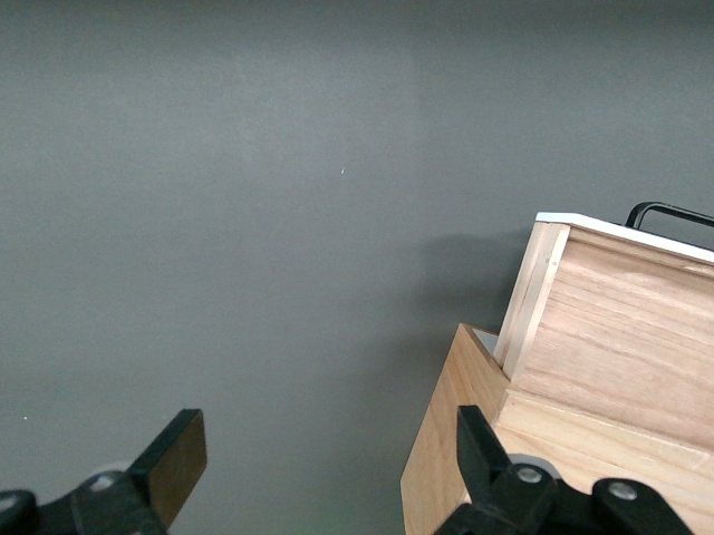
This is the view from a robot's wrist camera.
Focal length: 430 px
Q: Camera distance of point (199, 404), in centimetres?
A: Approx. 61.8 cm.
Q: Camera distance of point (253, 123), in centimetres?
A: Approx. 53.8 cm.
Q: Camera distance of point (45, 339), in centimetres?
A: Approx. 60.3 cm.
